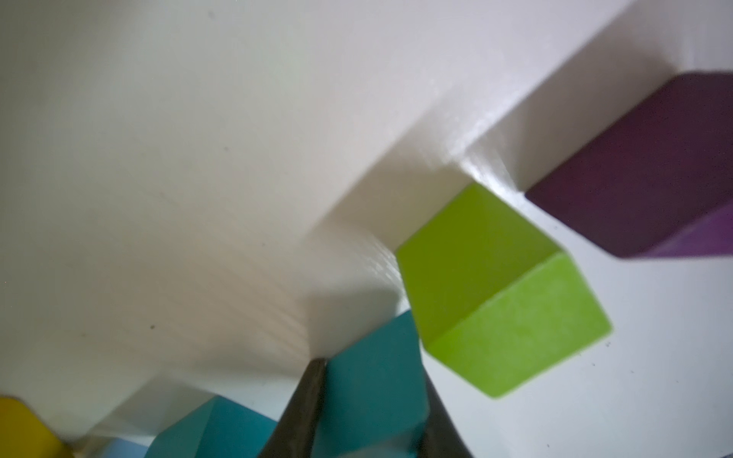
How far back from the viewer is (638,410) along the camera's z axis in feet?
0.471

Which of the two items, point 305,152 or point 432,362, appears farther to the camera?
point 432,362

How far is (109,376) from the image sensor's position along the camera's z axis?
0.288 feet

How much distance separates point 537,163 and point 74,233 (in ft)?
0.378

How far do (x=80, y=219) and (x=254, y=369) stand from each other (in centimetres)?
6.6

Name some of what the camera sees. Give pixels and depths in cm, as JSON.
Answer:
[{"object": "purple wedge", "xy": [650, 167], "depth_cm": 5.0}, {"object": "green cube", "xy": [504, 294], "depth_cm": 4.5}, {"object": "teal block", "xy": [373, 396], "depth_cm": 7.1}]

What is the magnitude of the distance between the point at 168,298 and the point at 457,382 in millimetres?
112

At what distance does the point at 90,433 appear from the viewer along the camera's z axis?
10.2cm

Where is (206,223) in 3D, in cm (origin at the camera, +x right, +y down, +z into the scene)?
(-4.0, -0.1, 6.4)

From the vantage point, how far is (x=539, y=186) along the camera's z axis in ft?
0.217

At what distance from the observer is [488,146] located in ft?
0.201

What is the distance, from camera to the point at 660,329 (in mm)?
107

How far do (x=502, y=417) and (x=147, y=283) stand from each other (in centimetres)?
16.4

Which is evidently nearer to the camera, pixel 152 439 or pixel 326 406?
pixel 326 406

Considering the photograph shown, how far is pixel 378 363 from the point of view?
0.077m

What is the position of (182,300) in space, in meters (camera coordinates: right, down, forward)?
(-0.054, 0.020, 0.075)

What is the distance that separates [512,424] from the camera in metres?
0.137

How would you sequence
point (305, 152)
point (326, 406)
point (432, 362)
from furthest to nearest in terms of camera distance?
point (432, 362) > point (326, 406) > point (305, 152)
